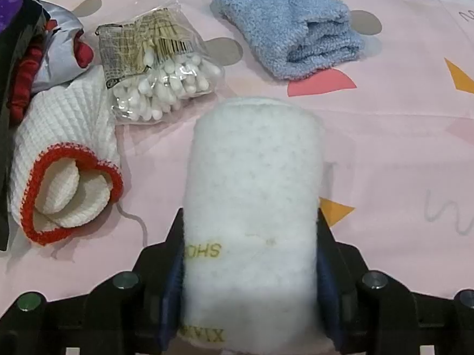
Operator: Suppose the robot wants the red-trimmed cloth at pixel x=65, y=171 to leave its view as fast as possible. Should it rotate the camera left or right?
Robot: right
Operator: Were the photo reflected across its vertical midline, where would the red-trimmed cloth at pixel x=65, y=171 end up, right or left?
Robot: right
